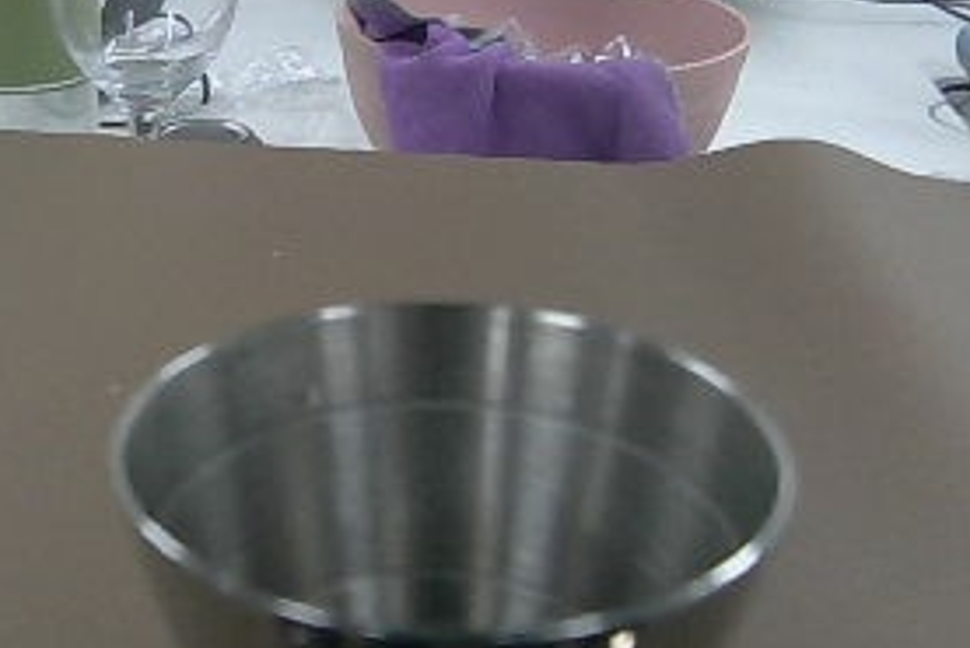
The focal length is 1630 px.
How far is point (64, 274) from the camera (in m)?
0.465
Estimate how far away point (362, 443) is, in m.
0.131
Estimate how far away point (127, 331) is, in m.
0.433
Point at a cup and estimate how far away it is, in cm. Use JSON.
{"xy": [453, 537], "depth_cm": 13.2}
